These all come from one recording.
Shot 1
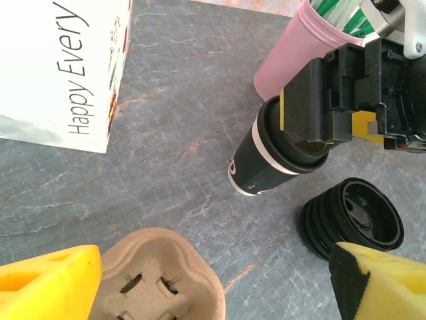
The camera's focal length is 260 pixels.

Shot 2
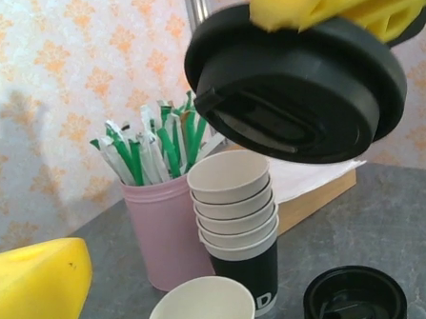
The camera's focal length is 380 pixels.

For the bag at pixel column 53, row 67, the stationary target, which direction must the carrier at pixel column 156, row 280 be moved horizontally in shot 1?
left
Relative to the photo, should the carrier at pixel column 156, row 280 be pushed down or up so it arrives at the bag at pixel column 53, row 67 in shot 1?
up
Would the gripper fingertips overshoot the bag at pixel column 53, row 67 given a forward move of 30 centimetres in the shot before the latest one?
yes
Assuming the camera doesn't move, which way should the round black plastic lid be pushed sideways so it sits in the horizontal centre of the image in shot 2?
left
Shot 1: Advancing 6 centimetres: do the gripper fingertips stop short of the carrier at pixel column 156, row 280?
yes
